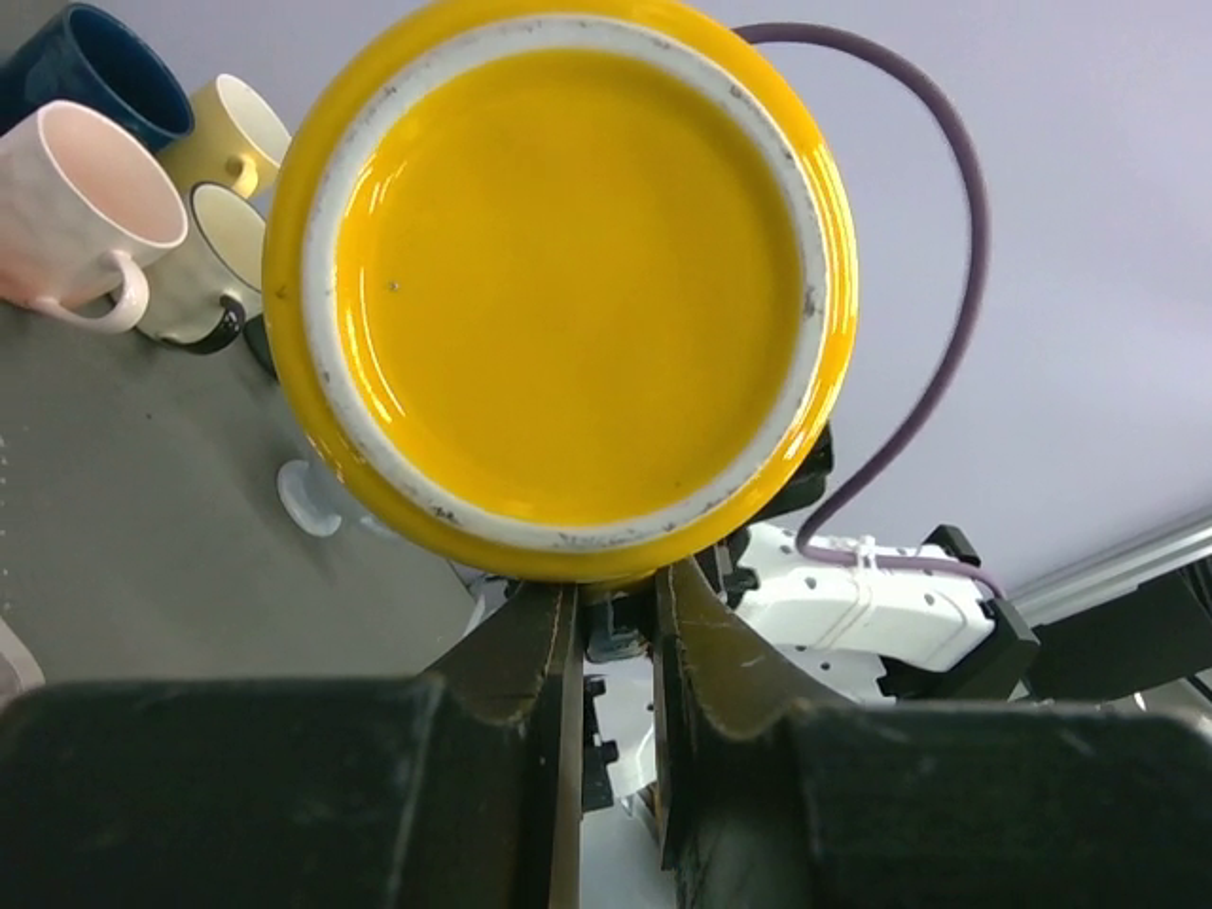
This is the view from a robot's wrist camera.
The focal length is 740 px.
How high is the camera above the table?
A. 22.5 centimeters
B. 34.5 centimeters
B
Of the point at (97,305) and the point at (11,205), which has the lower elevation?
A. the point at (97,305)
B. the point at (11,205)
A
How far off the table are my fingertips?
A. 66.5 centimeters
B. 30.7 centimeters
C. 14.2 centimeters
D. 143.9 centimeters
B
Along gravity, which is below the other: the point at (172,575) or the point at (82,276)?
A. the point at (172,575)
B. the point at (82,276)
A
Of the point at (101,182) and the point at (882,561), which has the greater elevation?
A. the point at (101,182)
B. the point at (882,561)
B
